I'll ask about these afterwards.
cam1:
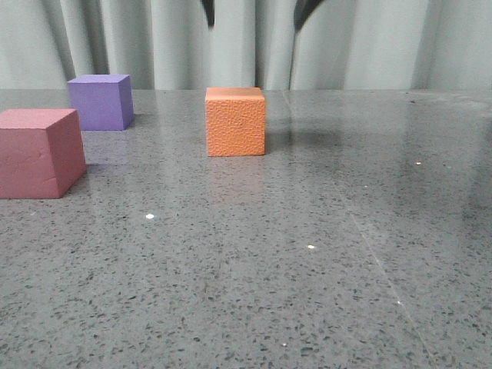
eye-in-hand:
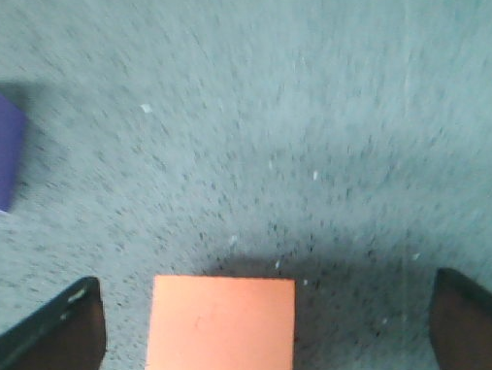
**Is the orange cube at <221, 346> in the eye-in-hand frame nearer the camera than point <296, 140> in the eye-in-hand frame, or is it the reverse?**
orange cube at <221, 346> in the eye-in-hand frame

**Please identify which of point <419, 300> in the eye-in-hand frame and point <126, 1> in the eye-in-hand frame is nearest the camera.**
point <419, 300> in the eye-in-hand frame

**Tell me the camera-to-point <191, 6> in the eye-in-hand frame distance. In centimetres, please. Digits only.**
30.9

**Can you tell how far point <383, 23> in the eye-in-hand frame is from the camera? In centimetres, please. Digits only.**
29.4

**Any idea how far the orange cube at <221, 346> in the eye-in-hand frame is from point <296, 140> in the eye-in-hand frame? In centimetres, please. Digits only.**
13.1

